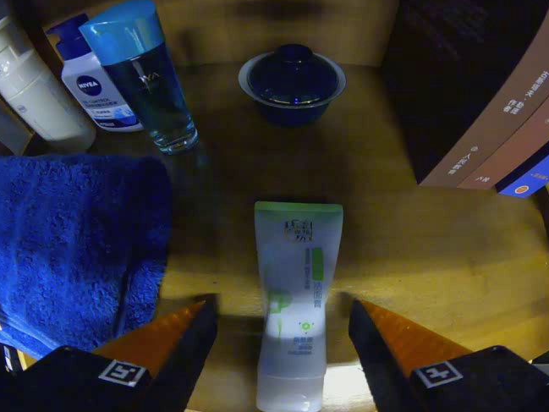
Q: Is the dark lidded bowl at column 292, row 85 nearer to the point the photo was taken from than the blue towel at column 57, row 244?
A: No
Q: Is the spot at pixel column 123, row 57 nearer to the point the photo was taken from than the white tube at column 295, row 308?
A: Yes
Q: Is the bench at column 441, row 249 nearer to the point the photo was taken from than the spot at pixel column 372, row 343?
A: No
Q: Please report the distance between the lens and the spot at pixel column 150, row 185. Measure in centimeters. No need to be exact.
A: 16 centimeters
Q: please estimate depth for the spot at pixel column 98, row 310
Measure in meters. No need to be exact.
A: 0.11 meters
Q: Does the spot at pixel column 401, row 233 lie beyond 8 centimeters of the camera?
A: Yes
